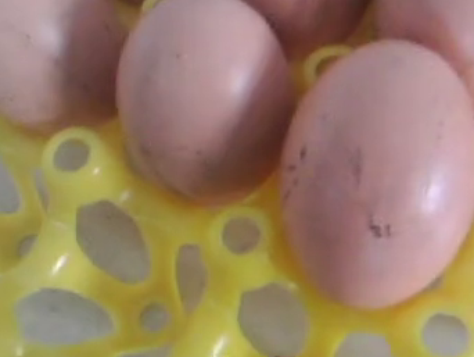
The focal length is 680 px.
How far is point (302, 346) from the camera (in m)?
0.172
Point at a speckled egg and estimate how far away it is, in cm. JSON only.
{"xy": [383, 172], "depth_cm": 13.3}
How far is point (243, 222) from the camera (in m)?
0.166
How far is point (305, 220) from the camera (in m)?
0.144
